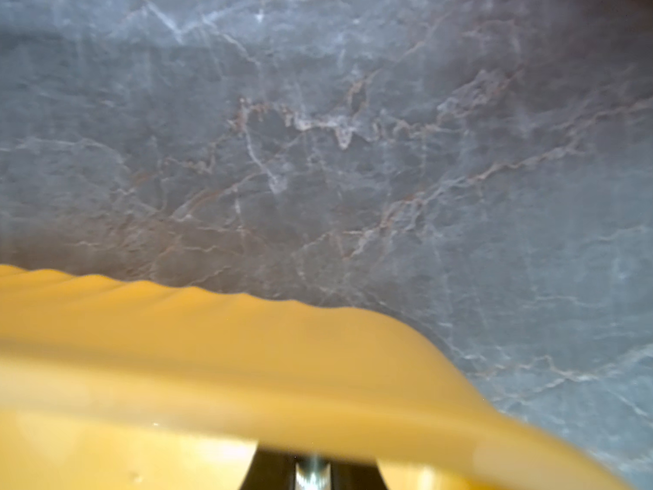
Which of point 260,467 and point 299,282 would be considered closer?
point 260,467

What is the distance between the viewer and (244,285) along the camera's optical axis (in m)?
0.097

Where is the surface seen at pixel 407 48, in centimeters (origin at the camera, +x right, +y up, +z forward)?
(2.4, 5.4, 8.7)

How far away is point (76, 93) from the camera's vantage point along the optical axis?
0.089 meters

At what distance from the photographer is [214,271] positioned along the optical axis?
0.317ft

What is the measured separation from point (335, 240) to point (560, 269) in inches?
2.83

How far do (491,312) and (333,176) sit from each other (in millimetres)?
66

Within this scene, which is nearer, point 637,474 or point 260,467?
point 260,467

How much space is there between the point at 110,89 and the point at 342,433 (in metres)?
0.118

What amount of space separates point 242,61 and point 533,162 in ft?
0.307

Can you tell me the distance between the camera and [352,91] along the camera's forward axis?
0.089m

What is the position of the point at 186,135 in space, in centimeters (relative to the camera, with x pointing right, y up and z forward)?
(-4.5, 3.3, 9.1)

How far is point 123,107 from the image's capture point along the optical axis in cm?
8.9

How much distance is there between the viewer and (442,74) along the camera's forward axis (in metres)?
0.088

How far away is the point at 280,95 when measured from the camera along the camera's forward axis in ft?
0.292

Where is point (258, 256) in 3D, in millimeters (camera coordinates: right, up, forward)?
(-23, -4, 96)

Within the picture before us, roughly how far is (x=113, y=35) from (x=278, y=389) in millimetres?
117

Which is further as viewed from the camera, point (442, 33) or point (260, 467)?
point (442, 33)

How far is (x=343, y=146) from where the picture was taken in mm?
91

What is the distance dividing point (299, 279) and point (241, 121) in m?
0.051

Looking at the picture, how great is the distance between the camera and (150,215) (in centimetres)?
9.4
